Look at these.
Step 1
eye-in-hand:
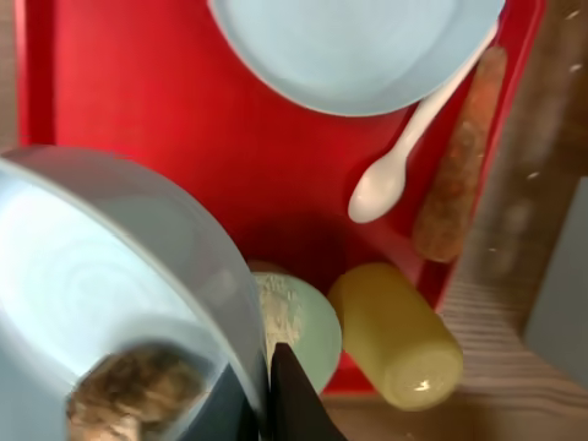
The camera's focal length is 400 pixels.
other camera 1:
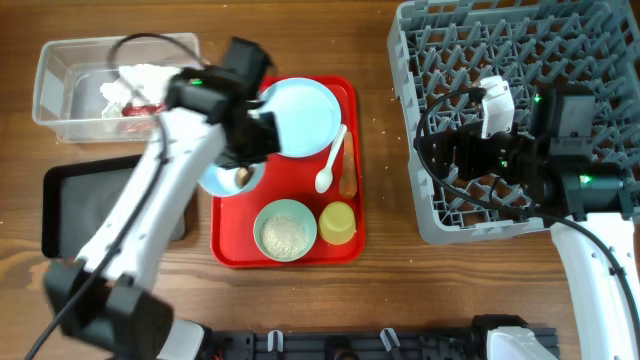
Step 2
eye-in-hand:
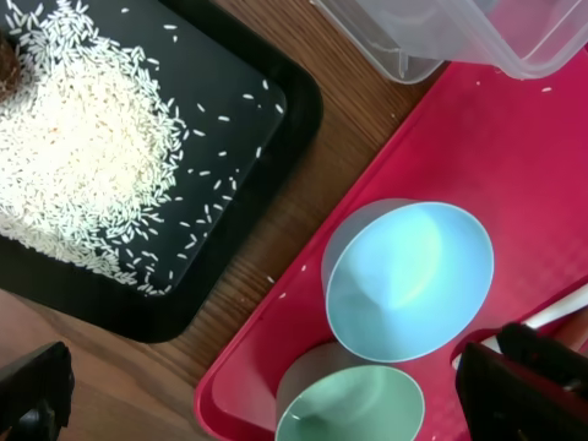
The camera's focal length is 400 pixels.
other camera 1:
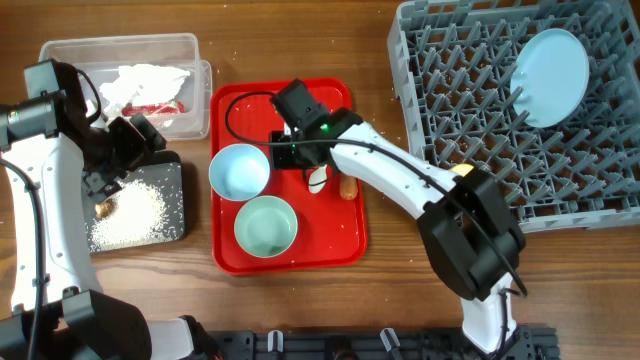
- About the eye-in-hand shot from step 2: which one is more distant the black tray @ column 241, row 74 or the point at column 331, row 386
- the point at column 331, row 386
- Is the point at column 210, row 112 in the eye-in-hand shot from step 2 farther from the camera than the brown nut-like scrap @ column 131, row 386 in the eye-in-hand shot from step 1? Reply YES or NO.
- YES
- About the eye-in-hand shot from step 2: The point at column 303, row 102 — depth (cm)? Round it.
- about 24cm
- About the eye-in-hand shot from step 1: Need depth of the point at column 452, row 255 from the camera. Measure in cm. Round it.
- about 28cm
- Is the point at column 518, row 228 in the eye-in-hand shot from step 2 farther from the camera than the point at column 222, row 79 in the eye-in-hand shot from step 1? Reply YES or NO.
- YES
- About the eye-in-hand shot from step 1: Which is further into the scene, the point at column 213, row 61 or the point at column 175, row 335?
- the point at column 213, row 61
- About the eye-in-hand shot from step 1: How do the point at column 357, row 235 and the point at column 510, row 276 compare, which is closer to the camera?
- the point at column 357, row 235
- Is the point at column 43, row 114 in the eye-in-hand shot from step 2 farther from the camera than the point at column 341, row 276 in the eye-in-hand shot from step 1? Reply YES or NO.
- NO
